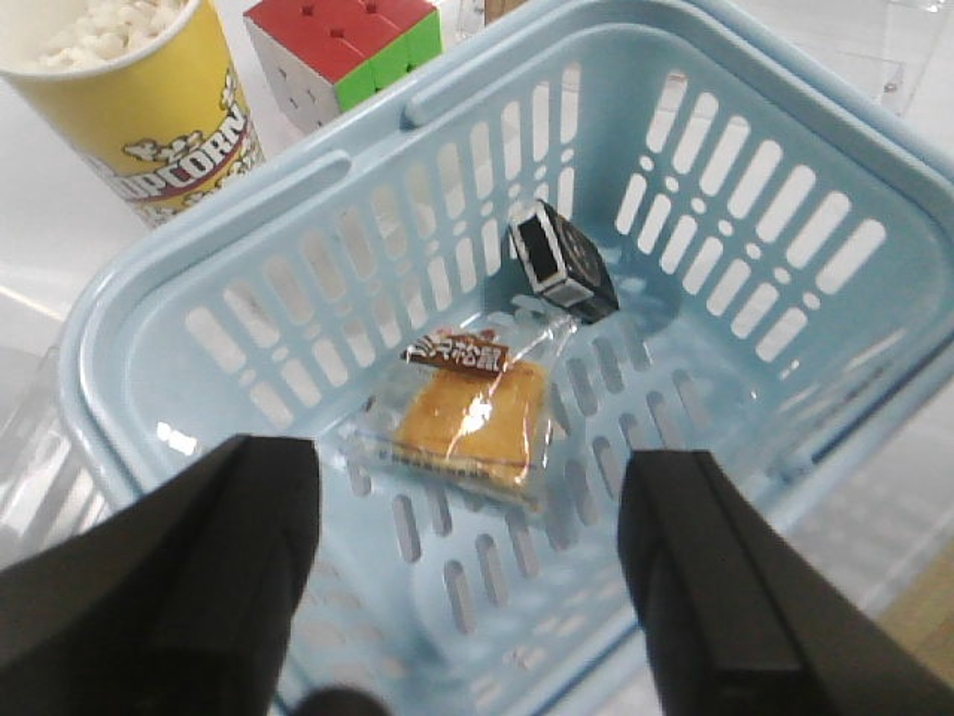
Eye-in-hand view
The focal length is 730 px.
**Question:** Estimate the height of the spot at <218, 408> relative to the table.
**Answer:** 10.1 centimeters

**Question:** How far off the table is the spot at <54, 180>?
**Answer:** 0.0 centimeters

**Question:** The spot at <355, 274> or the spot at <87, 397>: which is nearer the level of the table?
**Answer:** the spot at <355, 274>

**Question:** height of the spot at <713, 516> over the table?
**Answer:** 32.5 centimeters

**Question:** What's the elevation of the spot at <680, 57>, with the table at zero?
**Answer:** 16.4 centimeters

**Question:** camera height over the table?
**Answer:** 42.2 centimeters

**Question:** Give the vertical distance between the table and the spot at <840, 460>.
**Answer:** 18.8 centimeters

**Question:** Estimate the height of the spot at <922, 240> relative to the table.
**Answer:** 17.0 centimeters

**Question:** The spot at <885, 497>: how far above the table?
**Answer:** 0.0 centimeters

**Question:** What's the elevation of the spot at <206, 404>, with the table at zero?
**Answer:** 11.2 centimeters

